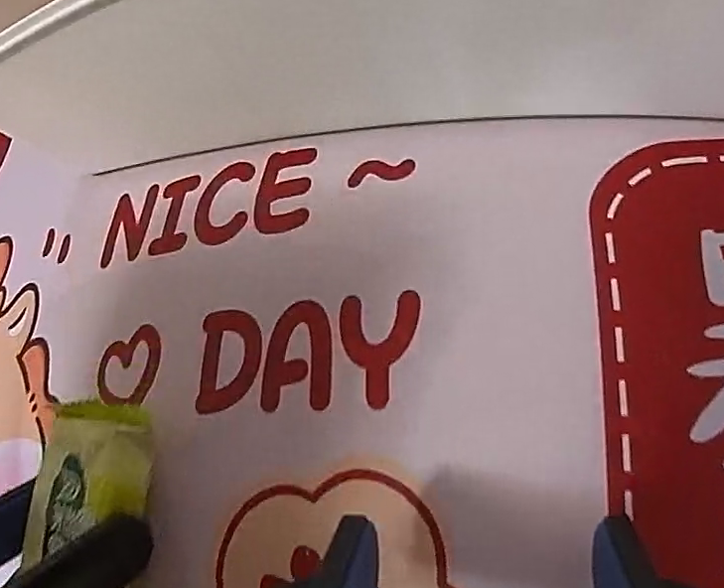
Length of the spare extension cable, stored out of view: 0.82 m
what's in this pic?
A pale printed surface with red lettering and cartoon art, with a small green packet at the left and dark gripper parts along the bottom.
Next, the distance between the spot at pixel 48,414 and the spot at pixel 209,231. In mm, please.
91mm
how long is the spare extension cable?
The spare extension cable is 0.82 m long.
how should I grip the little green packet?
Pinch it gently with light force, since it looks like a soft wrapper that could crush or tear.
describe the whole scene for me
The view is mostly a pale surface printed with red text reading "NICE ~ DAY", a heart outline and parts of cartoon drawings, with a red panel with a white dashed border on the right. A small green packet is at the lower left next to a dark, rounded part, and two dark gripper tips poke in from the bottom. A plain light grey area fills the top, past a thin dark line.
Let me check the distance from the point at 482,18 to the point at 482,306. In mm, please.
72mm
